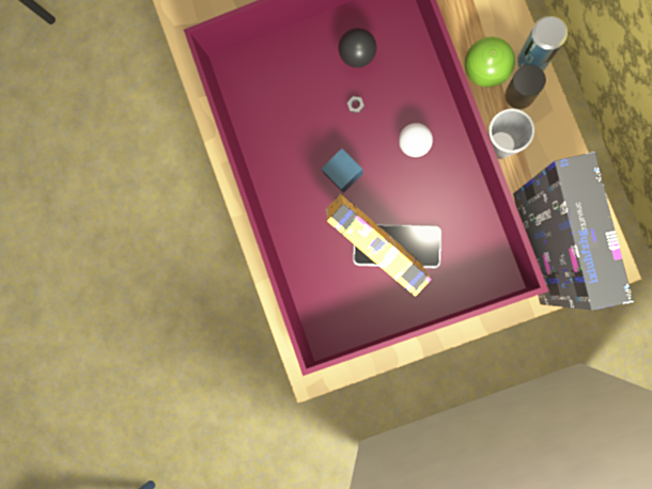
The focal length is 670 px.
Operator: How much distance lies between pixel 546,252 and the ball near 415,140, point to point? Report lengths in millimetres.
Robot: approx. 283 millimetres
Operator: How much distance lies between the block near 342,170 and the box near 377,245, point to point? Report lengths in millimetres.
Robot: approx. 162 millimetres
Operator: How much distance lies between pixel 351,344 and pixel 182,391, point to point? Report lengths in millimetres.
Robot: approx. 924 millimetres
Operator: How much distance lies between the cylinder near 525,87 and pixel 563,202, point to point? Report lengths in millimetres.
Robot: approx. 299 millimetres
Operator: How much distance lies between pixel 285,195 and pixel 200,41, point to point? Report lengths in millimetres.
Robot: approx. 303 millimetres
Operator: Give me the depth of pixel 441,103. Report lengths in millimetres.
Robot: approx. 1171 millimetres
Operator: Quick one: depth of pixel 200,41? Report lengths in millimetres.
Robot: approx. 1146 millimetres
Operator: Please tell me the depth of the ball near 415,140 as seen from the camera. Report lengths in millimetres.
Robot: approx. 1116 millimetres
